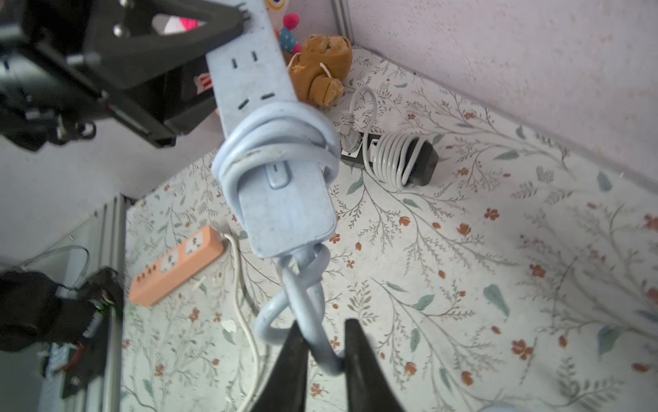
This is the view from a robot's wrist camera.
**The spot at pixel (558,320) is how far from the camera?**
23.3 cm.

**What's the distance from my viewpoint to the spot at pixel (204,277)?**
39.7 cm.

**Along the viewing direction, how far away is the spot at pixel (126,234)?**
52.2 cm.

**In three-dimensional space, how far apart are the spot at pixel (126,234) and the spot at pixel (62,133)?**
48.1 cm.

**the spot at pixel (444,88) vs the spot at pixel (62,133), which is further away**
The spot at pixel (444,88).

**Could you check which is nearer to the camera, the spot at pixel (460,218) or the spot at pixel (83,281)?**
The spot at pixel (460,218).

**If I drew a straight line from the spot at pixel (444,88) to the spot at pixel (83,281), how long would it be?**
82.0 cm.

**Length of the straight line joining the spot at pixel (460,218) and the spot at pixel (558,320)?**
13.2 cm.

